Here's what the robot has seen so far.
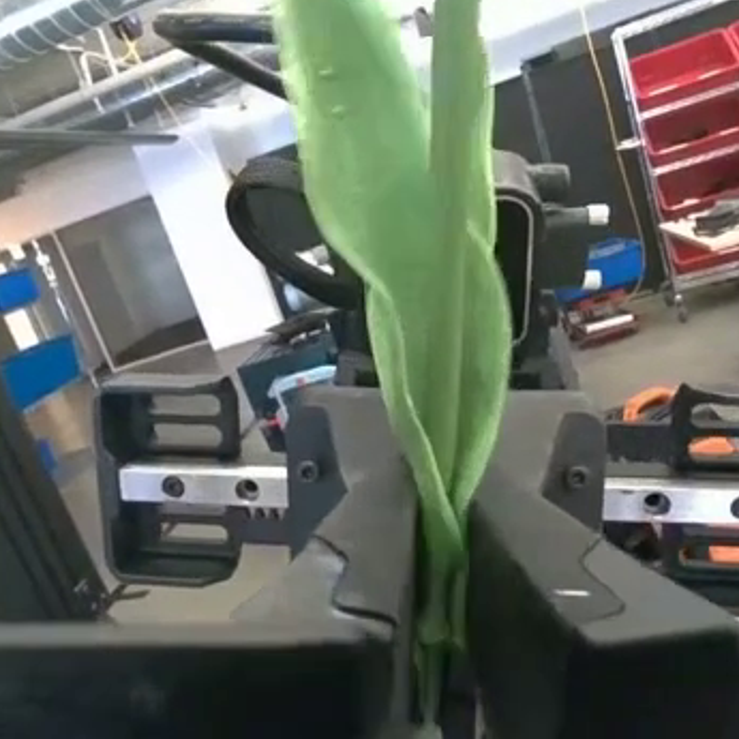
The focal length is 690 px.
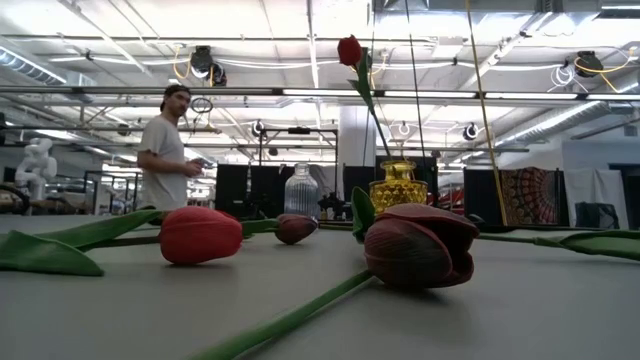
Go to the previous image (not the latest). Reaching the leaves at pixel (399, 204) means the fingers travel 0.007 m to the left, 0.044 m up and 0.010 m back.
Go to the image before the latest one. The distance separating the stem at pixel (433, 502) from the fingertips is 0.023 m.
